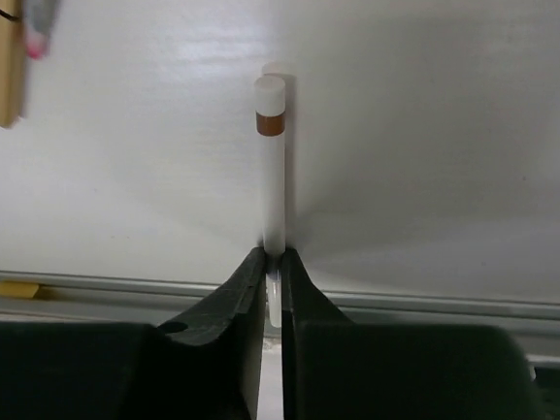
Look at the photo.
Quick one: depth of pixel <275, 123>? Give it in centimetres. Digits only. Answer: 10.0
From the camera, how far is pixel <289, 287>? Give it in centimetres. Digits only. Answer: 10.1
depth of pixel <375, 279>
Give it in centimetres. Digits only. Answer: 15.0
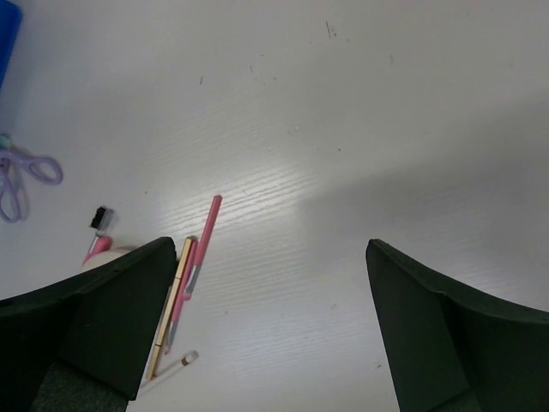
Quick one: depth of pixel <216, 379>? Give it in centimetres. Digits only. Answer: 31.9
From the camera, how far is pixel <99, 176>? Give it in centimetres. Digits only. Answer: 32.8
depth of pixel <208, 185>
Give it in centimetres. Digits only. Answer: 30.2
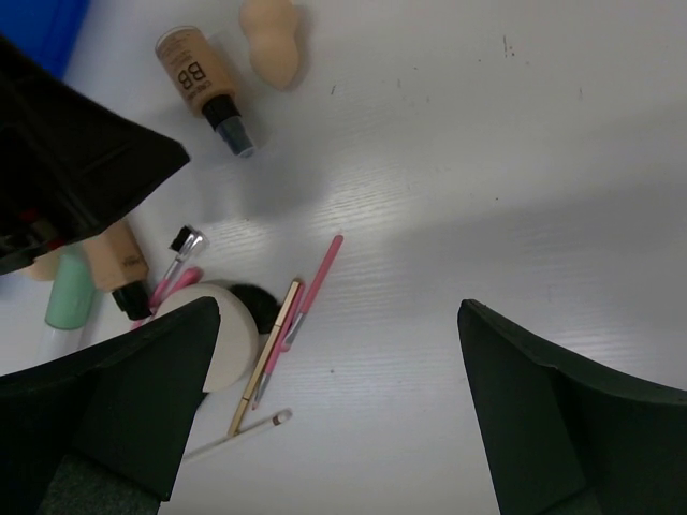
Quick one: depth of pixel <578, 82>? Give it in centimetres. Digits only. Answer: 25.8
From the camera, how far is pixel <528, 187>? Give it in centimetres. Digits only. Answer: 27.4
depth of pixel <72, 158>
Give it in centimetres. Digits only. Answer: 18.0
